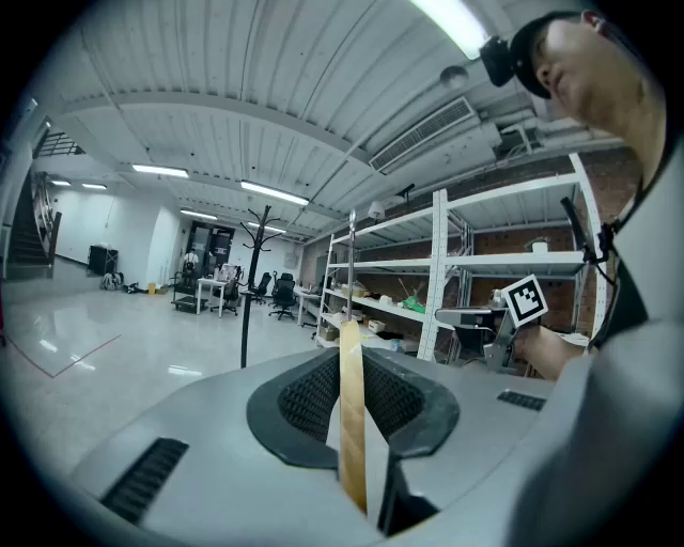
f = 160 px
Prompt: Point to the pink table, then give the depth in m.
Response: I can't find the pink table in this picture.

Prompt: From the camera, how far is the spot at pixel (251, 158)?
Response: 2.08 m from the camera.

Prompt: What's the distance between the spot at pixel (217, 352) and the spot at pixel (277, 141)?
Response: Close to 3.01 m.

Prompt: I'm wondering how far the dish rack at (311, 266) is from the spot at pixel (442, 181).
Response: I can't answer that: there isn't a dish rack in the photo.

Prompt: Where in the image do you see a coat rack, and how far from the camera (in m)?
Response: (246, 311), 1.23 m

